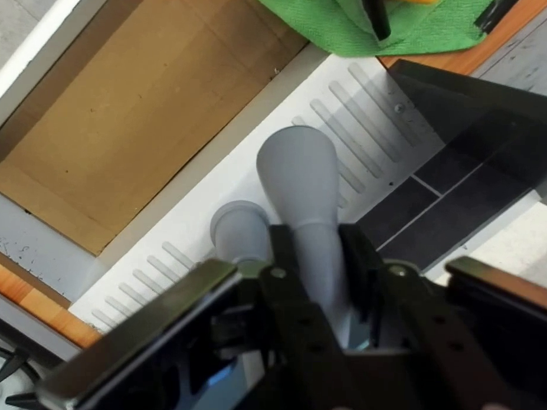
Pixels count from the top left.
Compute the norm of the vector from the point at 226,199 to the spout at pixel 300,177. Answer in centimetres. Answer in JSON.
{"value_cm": 17.2}
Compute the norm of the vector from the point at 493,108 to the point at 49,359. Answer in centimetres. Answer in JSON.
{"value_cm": 37.0}
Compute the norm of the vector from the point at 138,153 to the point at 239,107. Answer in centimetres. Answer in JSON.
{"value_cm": 10.7}
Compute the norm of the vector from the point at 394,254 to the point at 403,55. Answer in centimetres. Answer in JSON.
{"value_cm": 14.1}
